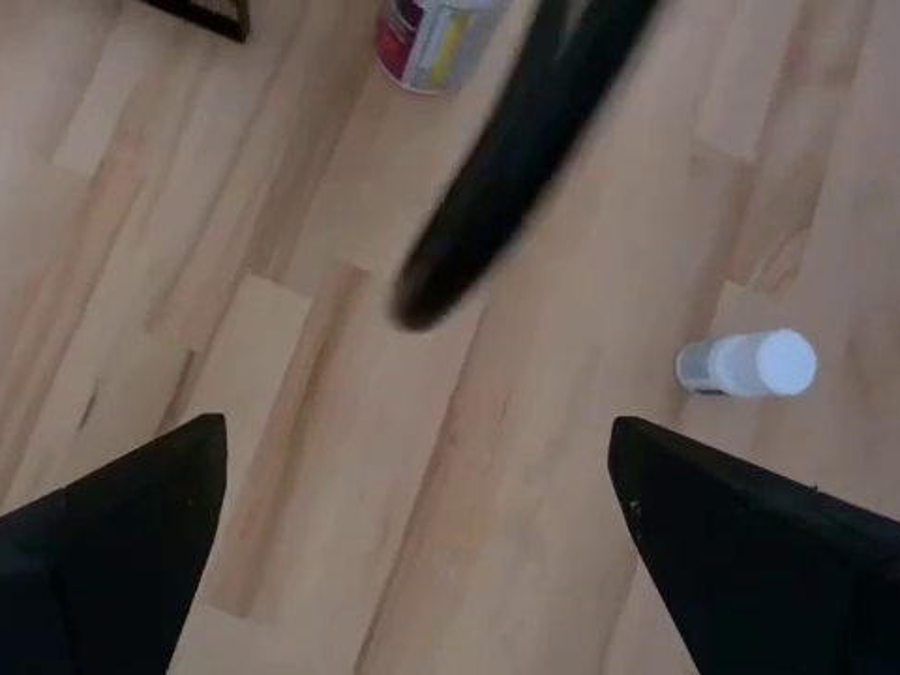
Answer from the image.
Give me the depth of the small white bottle at pixel (747, 366).
31.2 cm

How wide is the small white bottle at pixel (747, 366), so I know how far to open the claw?
3.3 cm

